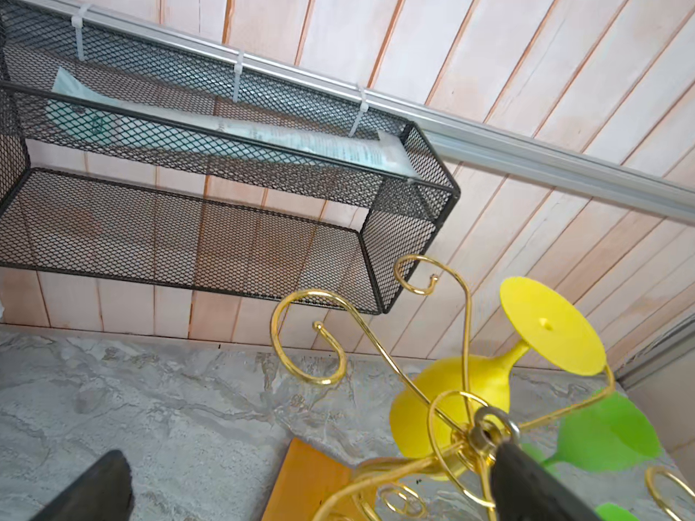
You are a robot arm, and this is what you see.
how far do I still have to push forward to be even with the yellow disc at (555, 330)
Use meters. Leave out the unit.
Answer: 0.127
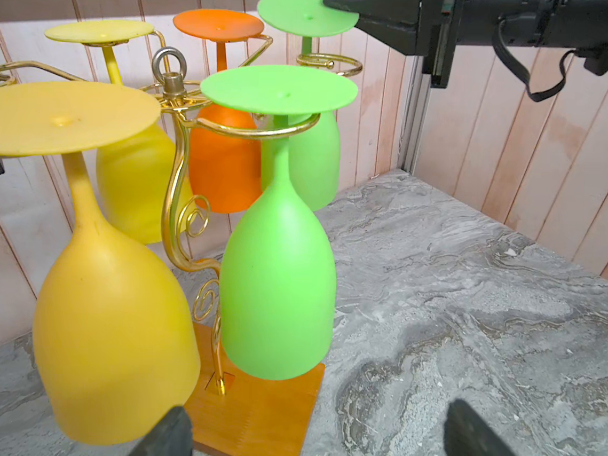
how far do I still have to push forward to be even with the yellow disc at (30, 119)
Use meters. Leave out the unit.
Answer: 0.075
